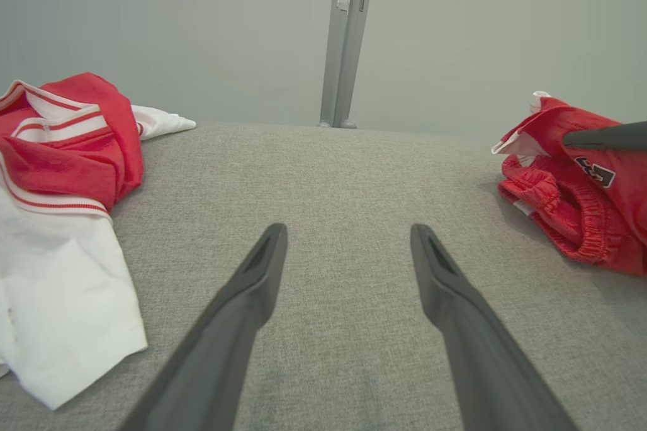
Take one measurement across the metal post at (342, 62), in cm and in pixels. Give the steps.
True span ≈ 7.0 cm
Opposite edges: (325, 60), (357, 64)
Span in pixels = √((357 − 325)² + (64 − 60)²) = 32 px
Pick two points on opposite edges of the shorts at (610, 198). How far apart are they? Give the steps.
True span ≈ 8.7 cm
Opposite edges: (586, 263), (628, 151)
Span in pixels = √((628 − 586)² + (263 − 151)²) = 120 px
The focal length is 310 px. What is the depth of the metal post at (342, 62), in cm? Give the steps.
Distance from the camera = focal length × true span ÷ span in pixels = 310 × 7.0 ÷ 32 = 67.8 cm
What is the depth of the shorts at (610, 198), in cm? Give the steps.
Distance from the camera = focal length × true span ÷ span in pixels = 310 × 8.7 ÷ 120 = 22.5 cm
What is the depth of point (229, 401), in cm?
6.5
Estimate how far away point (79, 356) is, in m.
0.13
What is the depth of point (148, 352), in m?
0.15
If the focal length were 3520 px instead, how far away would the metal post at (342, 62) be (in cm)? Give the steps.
Distance from the camera = focal length × true span ÷ span in pixels = 3520 × 7.0 ÷ 32 = 770.0 cm
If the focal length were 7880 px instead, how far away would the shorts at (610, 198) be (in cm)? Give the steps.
Distance from the camera = focal length × true span ÷ span in pixels = 7880 × 8.7 ÷ 120 = 571.3 cm
